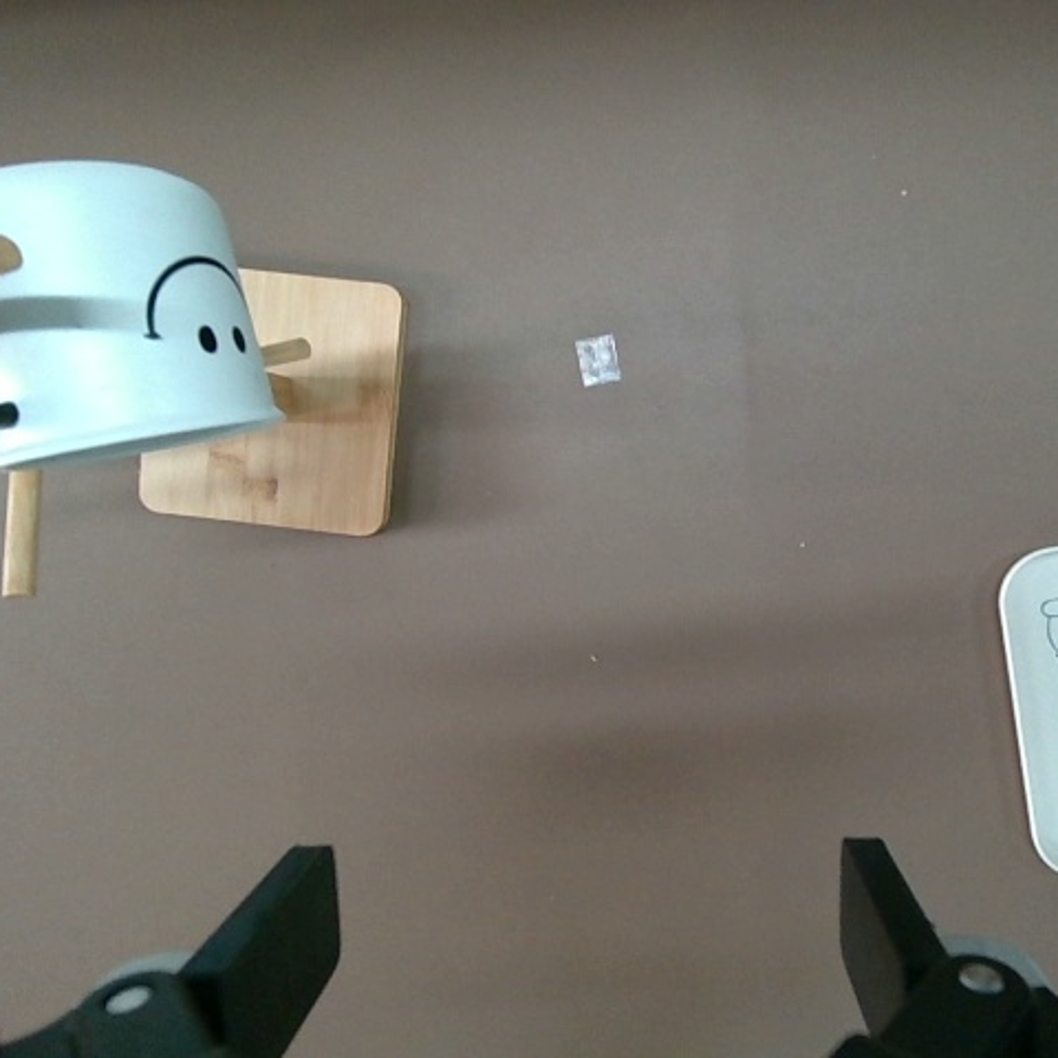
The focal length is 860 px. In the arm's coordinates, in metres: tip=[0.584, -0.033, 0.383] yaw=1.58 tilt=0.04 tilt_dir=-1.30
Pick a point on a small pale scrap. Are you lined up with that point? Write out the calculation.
Small pale scrap: pixel (600, 364)
Going straight down, the gripper lands at: (659, 575)
Offset right in the picture ≈ -0.035 m
Offset up in the picture ≈ 0.135 m
Picture right, in the arm's axes = (cos(yaw), sin(yaw)) = (cos(1.58), sin(1.58)) = (-0.009, 1.000)
Picture up, in the arm's axes = (-sin(yaw), cos(yaw)) = (-1.000, -0.009)
Move = offset right × picture right + offset up × picture up = -0.035 × (-0.009, 1.000) + 0.135 × (-1.000, -0.009) = (-0.135, -0.036) m
Goal = tip + move = (0.584, -0.033) + (-0.135, -0.036) = (0.449, -0.069) m
Distance to move = √((-0.135)² + (-0.036)²) = 0.140 m
Lined up (within 0.02 m)? 0.140 ≥ 0.02, so no
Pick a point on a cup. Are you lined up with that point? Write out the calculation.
Cup: pixel (115, 347)
Going straight down, the gripper lands at: (659, 575)
Offset right in the picture ≈ -0.160 m
Offset up in the picture ≈ 0.115 m
Picture right, in the arm's axes = (cos(yaw), sin(yaw)) = (cos(1.58), sin(1.58)) = (-0.009, 1.000)
Picture up, in the arm's axes = (-sin(yaw), cos(yaw)) = (-1.000, -0.009)
Move = offset right × picture right + offset up × picture up = -0.160 × (-0.009, 1.000) + 0.115 × (-1.000, -0.009) = (-0.114, -0.161) m
Goal = tip + move = (0.584, -0.033) + (-0.114, -0.161) = (0.470, -0.194) m
Distance to move = √((-0.114)² + (-0.161)²) = 0.197 m
Lined up (within 0.02 m)? 0.197 ≥ 0.02, so no
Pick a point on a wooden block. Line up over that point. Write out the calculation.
Wooden block: pixel (316, 472)
Going straight down, the gripper lands at: (659, 575)
Offset right in the picture ≈ -0.218 m
Offset up in the picture ≈ 0.070 m
Picture right, in the arm's axes = (cos(yaw), sin(yaw)) = (cos(1.58), sin(1.58)) = (-0.009, 1.000)
Picture up, in the arm's axes = (-sin(yaw), cos(yaw)) = (-1.000, -0.009)
Move = offset right × picture right + offset up × picture up = -0.218 × (-0.009, 1.000) + 0.070 × (-1.000, -0.009) = (-0.068, -0.219) m
Goal = tip + move = (0.584, -0.033) + (-0.068, -0.219) = (0.516, -0.252) m
Distance to move = √((-0.068)² + (-0.219)²) = 0.229 m
Lined up to begin with (within 0.02 m)? 0.229 ≥ 0.02, so no
